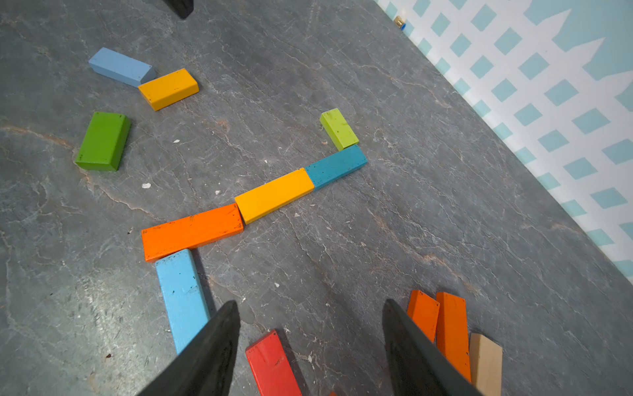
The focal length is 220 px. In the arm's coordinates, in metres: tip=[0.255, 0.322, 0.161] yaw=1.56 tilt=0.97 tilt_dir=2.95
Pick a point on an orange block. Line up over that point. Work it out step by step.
Orange block: at (191, 231)
Spot straight below the gripper: (274, 317)
Gap right in the picture ≈ -0.091 m
Gap up in the picture ≈ 0.070 m
Picture right, in the arm's axes = (cos(yaw), sin(yaw)) = (cos(1.56), sin(1.56)) = (0.011, 1.000)
Picture up, in the arm's axes = (-sin(yaw), cos(yaw)) = (-1.000, 0.011)
Move = gap right * picture right + gap up * picture up = -0.091 * (0.011, 1.000) + 0.070 * (-1.000, 0.011) = (-0.071, -0.090) m
Target = tip + move = (0.255, 0.322) + (-0.071, -0.090) = (0.184, 0.232) m
Length of the move = sqrt((-0.071)^2 + (-0.090)^2) = 0.115 m
Already lined up (within 0.02 m)? 0.115 >= 0.02, so no
